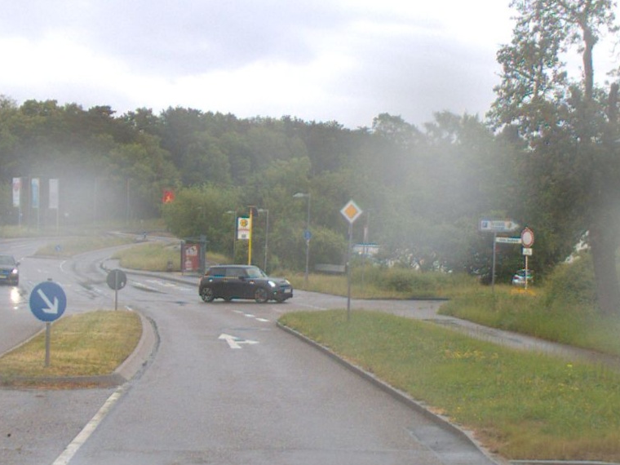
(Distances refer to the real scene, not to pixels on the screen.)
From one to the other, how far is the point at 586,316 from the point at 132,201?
44.4 feet

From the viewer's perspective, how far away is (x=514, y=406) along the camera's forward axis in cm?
1367

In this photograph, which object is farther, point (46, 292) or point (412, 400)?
point (46, 292)

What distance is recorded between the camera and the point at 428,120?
45.2 metres

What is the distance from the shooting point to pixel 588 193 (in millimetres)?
30636

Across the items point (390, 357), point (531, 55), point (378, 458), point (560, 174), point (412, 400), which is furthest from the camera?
point (531, 55)

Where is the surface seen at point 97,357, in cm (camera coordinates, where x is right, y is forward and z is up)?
(-360, 2224, -203)

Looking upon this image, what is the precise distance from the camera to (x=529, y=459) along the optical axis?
11.4 metres

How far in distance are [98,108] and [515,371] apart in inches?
281

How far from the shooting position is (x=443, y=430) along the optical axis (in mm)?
13603

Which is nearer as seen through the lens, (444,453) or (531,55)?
(444,453)

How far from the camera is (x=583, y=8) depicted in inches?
1262

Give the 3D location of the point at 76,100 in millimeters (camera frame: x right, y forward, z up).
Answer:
(-3434, 19409, 1843)

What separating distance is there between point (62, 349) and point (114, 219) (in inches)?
203

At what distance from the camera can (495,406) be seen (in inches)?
552

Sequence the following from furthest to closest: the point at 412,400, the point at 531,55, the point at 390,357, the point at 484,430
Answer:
the point at 531,55 > the point at 390,357 > the point at 412,400 > the point at 484,430

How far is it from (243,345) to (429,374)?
10.7 metres

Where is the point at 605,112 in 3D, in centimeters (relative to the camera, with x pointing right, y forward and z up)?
(685, 3056, 264)

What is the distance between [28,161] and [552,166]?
14.6 m

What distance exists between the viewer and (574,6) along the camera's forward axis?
33.3 meters

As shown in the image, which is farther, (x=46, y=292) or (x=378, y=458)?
(x=46, y=292)

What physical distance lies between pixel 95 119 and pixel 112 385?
375 centimetres

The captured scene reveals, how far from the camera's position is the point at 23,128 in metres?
19.6
